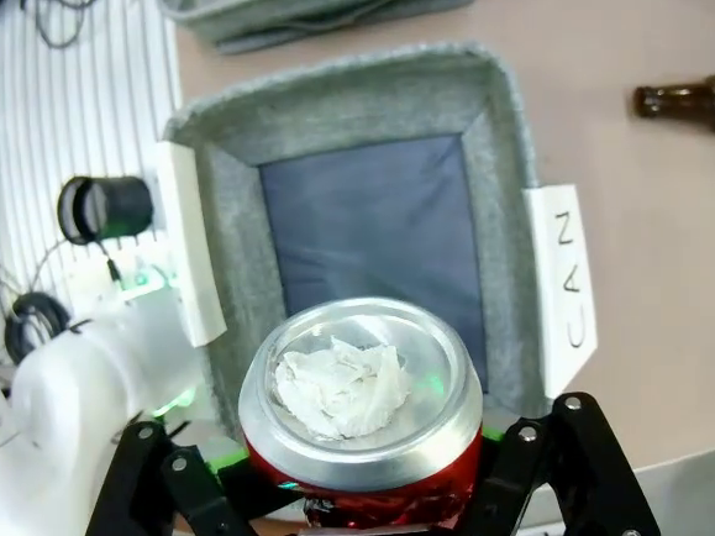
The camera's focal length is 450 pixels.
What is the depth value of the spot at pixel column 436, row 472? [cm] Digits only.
9.2
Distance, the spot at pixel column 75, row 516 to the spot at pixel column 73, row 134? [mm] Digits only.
504
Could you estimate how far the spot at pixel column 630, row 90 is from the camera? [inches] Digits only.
12.0
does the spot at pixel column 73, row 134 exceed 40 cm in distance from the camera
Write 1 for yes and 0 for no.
1
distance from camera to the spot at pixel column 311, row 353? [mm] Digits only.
112
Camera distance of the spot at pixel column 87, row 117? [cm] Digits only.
52.5
